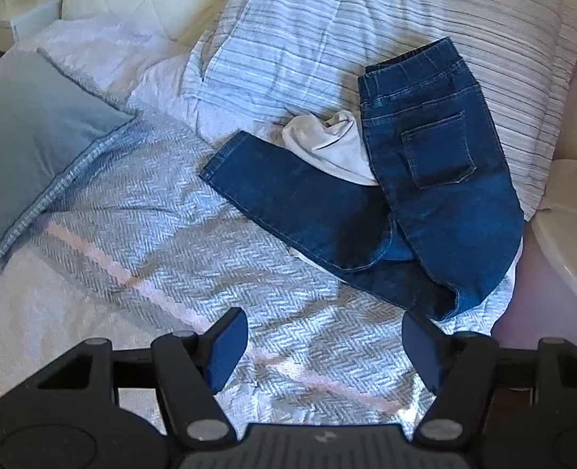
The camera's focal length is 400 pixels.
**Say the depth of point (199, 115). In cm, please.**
70.5cm

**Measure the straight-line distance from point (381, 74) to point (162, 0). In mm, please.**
635mm

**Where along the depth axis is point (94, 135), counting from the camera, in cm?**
62.8cm

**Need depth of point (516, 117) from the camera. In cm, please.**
62.3cm

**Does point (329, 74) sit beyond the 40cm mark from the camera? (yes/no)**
yes

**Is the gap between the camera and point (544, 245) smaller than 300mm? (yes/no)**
no

